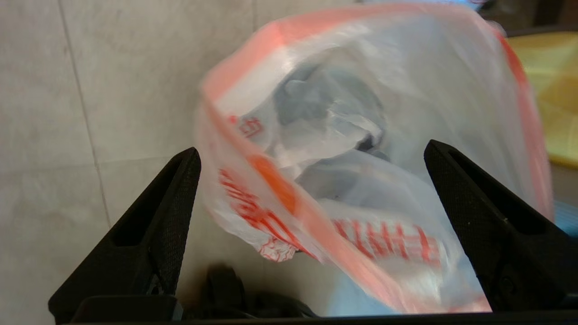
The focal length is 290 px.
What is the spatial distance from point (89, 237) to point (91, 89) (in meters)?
0.279

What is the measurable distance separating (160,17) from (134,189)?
315 millimetres

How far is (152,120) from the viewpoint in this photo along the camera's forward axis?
1.789ft

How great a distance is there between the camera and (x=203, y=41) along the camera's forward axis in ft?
1.766

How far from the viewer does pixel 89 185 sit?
540 millimetres

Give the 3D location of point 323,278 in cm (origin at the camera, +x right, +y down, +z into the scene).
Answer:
(10.1, 31.8, 82.8)

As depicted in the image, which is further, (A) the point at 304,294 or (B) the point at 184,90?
(A) the point at 304,294

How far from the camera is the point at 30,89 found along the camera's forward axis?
18.30 inches

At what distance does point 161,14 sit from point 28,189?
0.376 m

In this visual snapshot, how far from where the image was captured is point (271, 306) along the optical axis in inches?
28.30

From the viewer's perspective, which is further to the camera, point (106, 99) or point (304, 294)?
point (304, 294)

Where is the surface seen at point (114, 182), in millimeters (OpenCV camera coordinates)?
(-323, 32, 553)

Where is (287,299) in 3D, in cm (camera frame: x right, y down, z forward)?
(0.3, 36.0, 79.2)

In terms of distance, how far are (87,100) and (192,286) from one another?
44.1 centimetres

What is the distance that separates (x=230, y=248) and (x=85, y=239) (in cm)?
28.8

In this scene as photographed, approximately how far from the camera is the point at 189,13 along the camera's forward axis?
0.517m

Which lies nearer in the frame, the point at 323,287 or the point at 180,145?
the point at 180,145

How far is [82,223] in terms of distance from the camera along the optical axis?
554 mm

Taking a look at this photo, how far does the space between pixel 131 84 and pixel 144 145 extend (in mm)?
110

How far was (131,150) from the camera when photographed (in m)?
0.547

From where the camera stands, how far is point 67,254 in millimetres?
558
